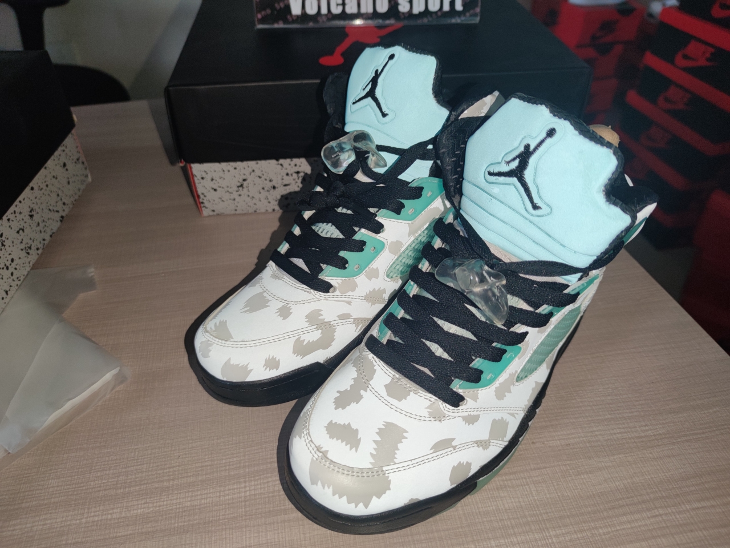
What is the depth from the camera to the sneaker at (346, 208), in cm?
36.3
